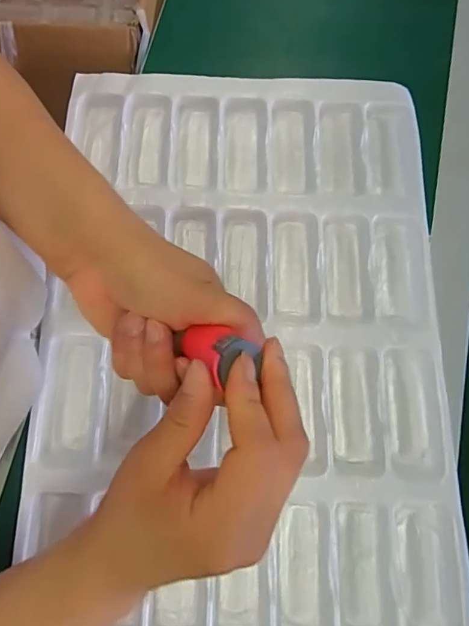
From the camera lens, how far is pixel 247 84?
0.382 metres

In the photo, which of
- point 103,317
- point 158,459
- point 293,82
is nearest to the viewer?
point 158,459

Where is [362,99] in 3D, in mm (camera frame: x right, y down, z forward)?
(118, -202, 389)

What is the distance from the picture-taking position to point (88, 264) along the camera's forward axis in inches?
9.56

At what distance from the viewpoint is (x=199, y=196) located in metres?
0.382

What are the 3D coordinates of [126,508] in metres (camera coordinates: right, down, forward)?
(-0.054, 0.086, 0.246)

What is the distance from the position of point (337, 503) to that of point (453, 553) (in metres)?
0.088

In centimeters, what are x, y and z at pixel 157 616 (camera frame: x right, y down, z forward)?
(-5.9, 20.1, 38.6)

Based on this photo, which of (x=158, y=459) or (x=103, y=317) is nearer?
(x=158, y=459)

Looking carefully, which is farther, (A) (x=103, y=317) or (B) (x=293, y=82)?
(B) (x=293, y=82)

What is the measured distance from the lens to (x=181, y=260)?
0.809ft

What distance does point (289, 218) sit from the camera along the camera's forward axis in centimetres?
40.1

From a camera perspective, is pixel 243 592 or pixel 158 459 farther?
pixel 243 592

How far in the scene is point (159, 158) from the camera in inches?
15.47

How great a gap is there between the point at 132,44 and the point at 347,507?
0.430m

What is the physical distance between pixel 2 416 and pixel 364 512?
27.2 cm

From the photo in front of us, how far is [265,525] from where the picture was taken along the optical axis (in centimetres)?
23.3

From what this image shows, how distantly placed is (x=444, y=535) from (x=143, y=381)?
26.7cm

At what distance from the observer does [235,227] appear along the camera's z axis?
0.414m

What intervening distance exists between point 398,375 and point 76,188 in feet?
0.974

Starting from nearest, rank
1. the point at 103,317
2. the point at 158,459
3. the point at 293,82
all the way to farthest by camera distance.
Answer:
1. the point at 158,459
2. the point at 103,317
3. the point at 293,82

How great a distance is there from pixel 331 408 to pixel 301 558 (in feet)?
0.345

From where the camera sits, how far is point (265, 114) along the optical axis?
38.7 cm
